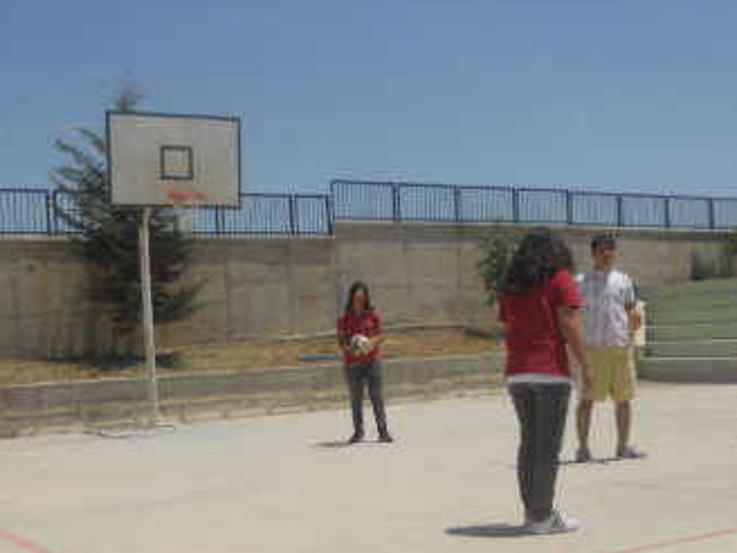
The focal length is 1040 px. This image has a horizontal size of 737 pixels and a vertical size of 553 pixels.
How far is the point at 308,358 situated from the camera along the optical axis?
22.4 metres

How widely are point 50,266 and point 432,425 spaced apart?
36.9ft

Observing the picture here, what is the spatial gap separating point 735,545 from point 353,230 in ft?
68.9

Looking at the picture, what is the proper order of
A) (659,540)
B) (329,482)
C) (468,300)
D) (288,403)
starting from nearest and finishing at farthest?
(659,540), (329,482), (288,403), (468,300)

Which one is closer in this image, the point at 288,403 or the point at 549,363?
the point at 549,363

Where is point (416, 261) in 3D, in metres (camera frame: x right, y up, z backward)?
(1.27, 0.36, -27.44)

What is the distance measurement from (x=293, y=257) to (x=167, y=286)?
12.5 feet

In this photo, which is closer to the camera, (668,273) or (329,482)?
(329,482)

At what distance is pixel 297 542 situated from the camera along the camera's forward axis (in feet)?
21.1

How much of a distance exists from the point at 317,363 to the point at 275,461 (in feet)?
36.9

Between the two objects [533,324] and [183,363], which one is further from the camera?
[183,363]

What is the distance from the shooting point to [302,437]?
13653mm

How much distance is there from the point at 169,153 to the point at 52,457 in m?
7.07

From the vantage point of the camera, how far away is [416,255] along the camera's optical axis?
2745 centimetres

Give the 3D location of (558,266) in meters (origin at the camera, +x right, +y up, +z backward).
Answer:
(1.17, 0.06, -6.45)

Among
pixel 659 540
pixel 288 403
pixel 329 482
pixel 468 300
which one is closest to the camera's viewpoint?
pixel 659 540

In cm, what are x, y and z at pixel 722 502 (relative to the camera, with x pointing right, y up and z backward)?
(245, -157, -712)

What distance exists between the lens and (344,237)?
26301 millimetres

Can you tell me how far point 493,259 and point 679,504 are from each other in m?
20.5

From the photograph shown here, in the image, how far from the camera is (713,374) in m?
21.3

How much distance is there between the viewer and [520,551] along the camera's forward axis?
5878mm

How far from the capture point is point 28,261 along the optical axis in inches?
873

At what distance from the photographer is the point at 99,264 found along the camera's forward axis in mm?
22426
